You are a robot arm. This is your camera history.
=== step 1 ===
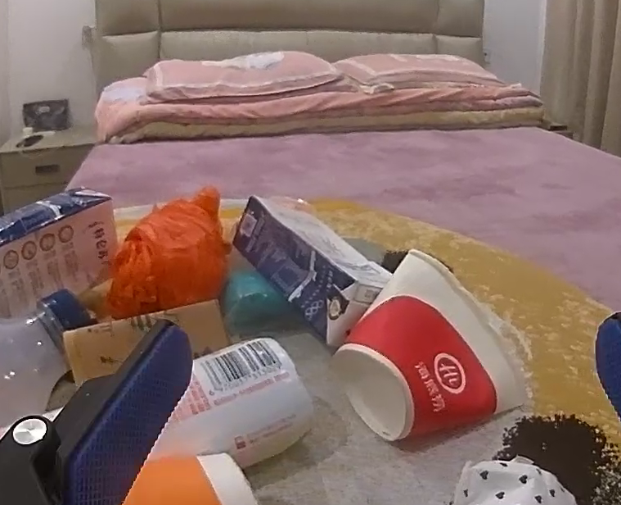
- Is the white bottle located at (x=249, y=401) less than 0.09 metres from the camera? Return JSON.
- {"estimate": false}
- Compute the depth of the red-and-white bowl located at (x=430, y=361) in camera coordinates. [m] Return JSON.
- {"estimate_m": 0.223}
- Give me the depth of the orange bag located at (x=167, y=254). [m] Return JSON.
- {"estimate_m": 0.278}
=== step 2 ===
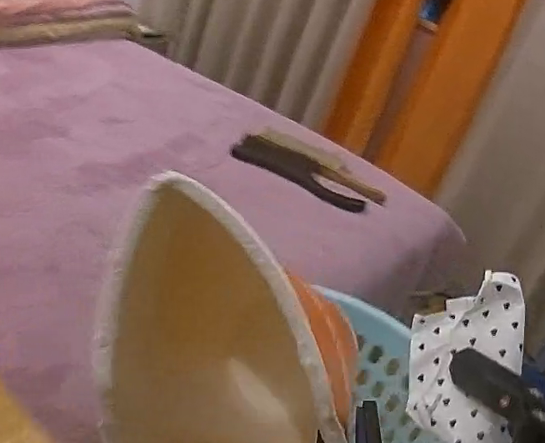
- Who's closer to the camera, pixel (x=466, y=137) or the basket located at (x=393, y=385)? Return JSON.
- {"estimate": "basket located at (x=393, y=385)"}
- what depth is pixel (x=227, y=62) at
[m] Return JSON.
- {"estimate_m": 2.229}
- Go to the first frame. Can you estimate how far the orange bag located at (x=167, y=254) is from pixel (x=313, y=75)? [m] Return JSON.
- {"estimate_m": 1.550}
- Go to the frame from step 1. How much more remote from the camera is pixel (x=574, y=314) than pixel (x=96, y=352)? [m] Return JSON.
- {"estimate_m": 0.085}
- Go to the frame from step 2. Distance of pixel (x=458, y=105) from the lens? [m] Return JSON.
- {"estimate_m": 1.665}
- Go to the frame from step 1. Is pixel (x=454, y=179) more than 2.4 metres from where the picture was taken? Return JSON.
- {"estimate": false}
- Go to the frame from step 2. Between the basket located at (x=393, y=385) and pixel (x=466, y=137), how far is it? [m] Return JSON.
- {"estimate_m": 1.421}
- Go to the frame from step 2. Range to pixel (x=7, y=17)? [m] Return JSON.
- {"estimate_m": 1.407}
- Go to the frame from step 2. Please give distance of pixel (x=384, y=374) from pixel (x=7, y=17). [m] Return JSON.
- {"estimate_m": 1.585}
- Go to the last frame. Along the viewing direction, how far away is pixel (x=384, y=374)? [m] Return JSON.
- {"estimate_m": 0.462}
